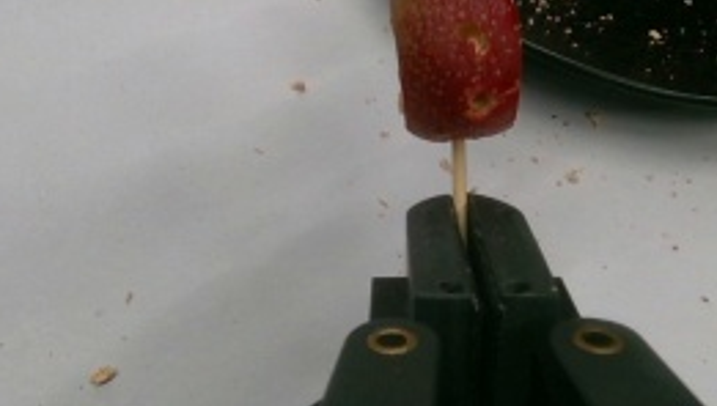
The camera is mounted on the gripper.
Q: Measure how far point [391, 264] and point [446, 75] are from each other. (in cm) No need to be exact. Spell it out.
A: seven centimetres
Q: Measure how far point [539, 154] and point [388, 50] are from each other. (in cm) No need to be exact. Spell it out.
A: six centimetres
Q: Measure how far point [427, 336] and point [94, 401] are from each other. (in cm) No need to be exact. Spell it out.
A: nine centimetres
